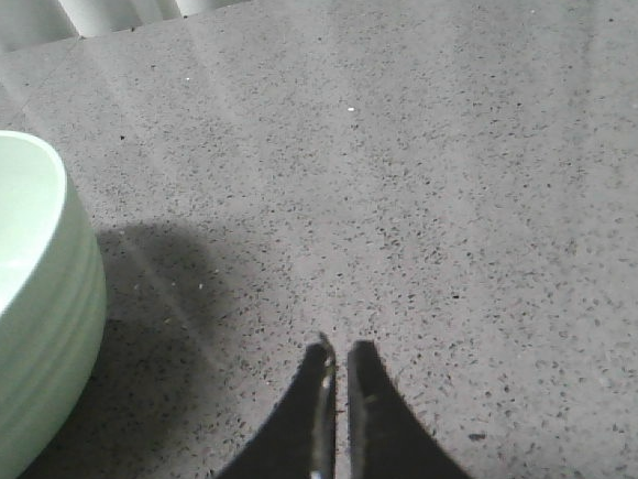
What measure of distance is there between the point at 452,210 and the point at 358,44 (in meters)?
0.22

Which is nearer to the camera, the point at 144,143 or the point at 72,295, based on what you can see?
the point at 72,295

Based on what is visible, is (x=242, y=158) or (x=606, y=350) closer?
(x=606, y=350)

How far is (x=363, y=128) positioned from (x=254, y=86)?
127 millimetres

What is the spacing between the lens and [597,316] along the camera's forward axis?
22.0 centimetres

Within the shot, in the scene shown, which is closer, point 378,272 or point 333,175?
point 378,272

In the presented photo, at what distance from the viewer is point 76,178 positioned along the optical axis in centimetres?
41.0

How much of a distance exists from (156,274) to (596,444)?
23.1cm

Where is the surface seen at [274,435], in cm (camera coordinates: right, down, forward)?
(-0.6, 2.8, 7.9)

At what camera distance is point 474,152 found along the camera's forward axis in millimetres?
312

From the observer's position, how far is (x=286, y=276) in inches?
11.14

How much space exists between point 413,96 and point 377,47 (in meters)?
0.09

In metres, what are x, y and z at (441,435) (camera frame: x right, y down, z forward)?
(0.046, 0.074, 0.203)

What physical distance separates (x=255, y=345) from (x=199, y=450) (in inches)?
2.04

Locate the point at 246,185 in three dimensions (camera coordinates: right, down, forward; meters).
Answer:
(-0.046, -0.035, 0.349)

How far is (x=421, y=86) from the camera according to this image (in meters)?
0.38

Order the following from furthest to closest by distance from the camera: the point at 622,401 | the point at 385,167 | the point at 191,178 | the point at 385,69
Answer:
the point at 385,69
the point at 191,178
the point at 385,167
the point at 622,401

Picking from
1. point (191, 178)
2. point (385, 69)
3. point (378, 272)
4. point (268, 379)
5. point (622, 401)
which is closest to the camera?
point (622, 401)

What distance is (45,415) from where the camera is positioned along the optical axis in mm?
197

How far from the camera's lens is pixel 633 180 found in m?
0.27

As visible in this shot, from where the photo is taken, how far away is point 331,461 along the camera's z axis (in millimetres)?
79

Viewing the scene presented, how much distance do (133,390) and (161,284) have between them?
0.07 meters

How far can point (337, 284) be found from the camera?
0.883ft
